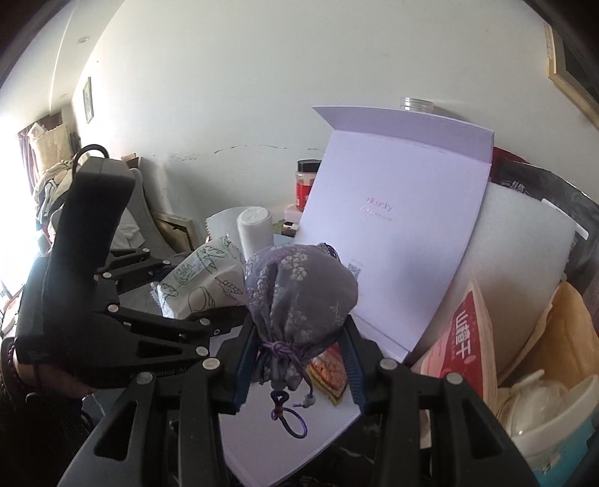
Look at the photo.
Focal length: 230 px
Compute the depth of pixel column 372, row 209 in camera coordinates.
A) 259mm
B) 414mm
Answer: A) 259mm
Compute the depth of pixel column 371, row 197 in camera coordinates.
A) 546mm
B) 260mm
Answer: B) 260mm
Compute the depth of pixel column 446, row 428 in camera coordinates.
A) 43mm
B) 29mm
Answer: A) 43mm
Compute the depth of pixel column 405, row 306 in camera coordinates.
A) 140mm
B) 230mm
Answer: B) 230mm
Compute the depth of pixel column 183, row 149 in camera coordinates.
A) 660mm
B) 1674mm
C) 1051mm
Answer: A) 660mm
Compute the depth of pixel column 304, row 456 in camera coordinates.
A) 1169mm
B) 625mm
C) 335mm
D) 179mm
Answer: D) 179mm
